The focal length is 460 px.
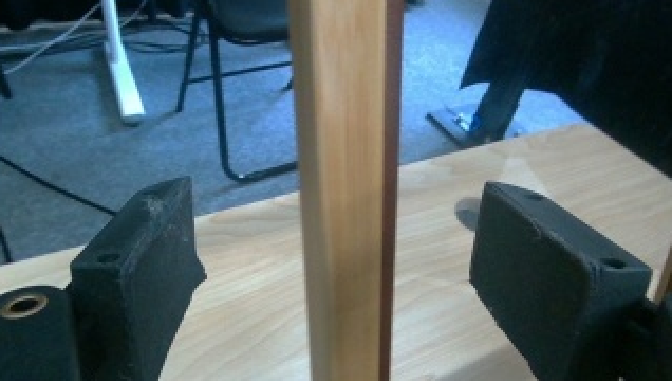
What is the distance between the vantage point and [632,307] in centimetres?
7.3

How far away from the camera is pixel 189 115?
1.425 metres

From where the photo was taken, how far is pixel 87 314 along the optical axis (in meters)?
0.067

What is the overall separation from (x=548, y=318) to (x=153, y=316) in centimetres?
6.7

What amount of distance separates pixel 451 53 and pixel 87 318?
0.352ft

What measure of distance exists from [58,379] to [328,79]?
7.3cm

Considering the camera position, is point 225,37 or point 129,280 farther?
point 225,37

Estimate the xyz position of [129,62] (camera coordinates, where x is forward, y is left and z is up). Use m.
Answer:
(1.590, 0.741, 0.460)

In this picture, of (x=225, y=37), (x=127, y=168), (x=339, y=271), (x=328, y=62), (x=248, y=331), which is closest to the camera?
(x=328, y=62)

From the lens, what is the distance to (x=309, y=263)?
121 millimetres

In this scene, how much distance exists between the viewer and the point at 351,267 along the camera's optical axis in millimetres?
119

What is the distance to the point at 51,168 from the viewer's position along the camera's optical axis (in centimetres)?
117.5

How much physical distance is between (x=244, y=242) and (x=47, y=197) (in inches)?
39.01

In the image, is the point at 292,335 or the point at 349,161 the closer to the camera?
the point at 349,161

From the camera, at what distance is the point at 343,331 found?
0.126 meters

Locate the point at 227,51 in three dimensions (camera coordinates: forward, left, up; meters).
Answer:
(1.695, 0.410, 0.519)

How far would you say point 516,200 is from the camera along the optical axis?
9.3cm

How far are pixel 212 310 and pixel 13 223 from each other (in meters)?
0.993

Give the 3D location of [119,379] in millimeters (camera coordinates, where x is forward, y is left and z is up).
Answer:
(70, 35, -31)

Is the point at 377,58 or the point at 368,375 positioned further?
the point at 368,375

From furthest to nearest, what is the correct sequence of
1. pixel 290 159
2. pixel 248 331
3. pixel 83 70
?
1. pixel 83 70
2. pixel 290 159
3. pixel 248 331

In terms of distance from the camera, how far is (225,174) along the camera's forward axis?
1.272 metres

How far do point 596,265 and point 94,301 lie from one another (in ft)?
0.250
